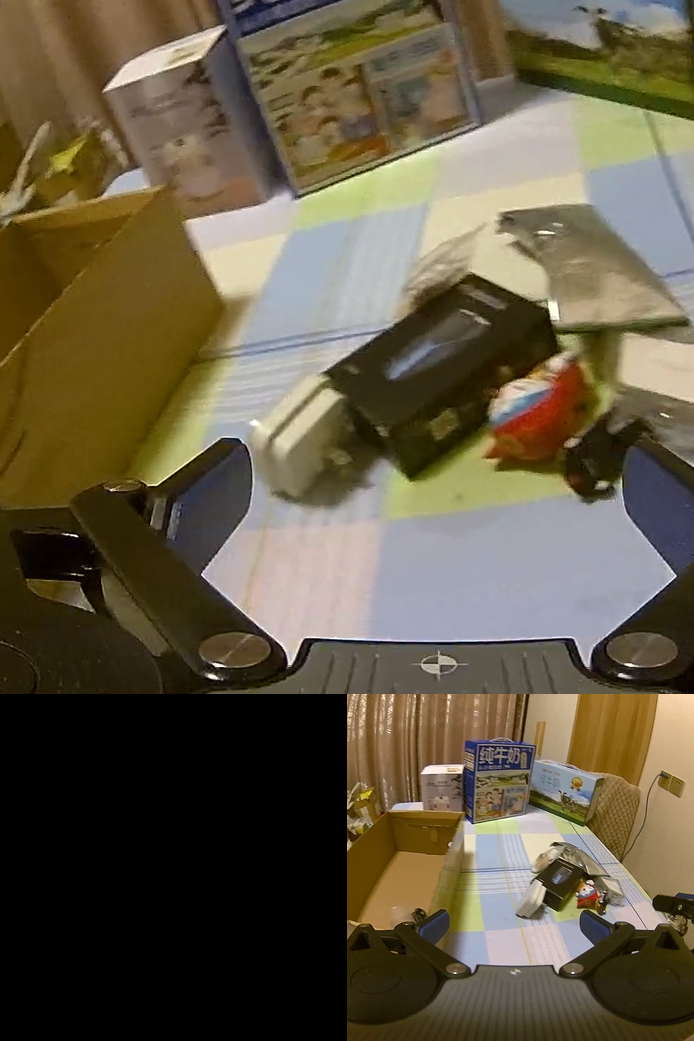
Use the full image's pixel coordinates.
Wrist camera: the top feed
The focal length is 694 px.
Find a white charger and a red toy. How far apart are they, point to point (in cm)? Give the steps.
White charger: at (301, 441), depth ≈ 36.9 cm
Red toy: at (542, 404), depth ≈ 35.6 cm
Gap across the image ≈ 13.2 cm
Depth gap = 36.9 - 35.6 = 1.3 cm
Straight-line distance = sqrt(gap across the image^2 + depth gap^2) = sqrt(13.2^2 + 1.3^2) = 13.3 cm
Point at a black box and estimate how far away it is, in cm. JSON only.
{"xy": [439, 376], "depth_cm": 39.0}
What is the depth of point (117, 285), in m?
0.46
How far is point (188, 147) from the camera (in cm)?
69.8
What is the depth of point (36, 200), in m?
1.24
